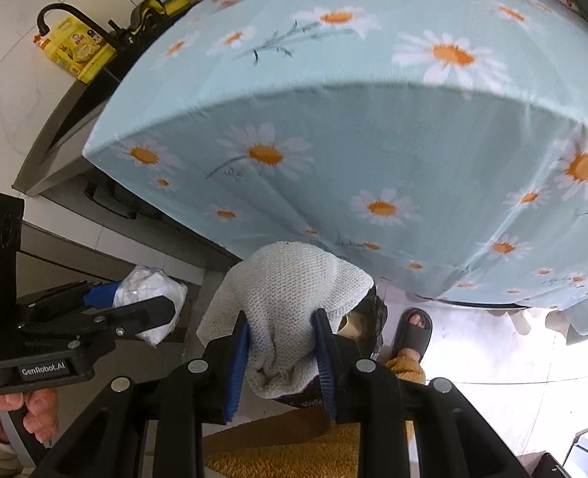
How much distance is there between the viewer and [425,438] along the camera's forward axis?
0.163ft

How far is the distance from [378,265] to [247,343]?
28.8cm

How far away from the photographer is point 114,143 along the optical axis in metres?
0.160

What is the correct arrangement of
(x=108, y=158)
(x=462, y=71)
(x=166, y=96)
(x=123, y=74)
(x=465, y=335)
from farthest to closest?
(x=465, y=335), (x=123, y=74), (x=108, y=158), (x=166, y=96), (x=462, y=71)

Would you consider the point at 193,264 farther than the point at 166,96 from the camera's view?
Yes

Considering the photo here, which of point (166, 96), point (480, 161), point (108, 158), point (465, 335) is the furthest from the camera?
point (465, 335)

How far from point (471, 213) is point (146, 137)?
0.240 meters

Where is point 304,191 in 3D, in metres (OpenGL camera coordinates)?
(0.008, 0.037, -0.199)

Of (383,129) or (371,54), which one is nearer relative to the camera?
(371,54)

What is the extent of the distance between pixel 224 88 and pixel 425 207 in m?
0.153

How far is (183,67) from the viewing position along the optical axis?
0.152 meters

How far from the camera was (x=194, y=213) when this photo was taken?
0.304m

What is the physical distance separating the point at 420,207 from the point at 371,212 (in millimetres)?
44

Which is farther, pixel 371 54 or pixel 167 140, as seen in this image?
pixel 167 140

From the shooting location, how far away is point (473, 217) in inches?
6.29

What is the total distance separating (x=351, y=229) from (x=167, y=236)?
80.0 centimetres

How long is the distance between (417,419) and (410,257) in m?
0.244

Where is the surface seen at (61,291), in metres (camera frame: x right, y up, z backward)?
(-0.183, -0.038, -0.138)

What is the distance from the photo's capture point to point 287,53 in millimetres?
109

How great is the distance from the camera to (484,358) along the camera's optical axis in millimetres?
665

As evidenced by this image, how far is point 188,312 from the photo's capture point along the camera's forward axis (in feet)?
3.405

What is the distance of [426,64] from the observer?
79mm

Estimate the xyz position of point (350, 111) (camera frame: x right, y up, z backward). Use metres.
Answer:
(0.027, 0.059, -0.108)
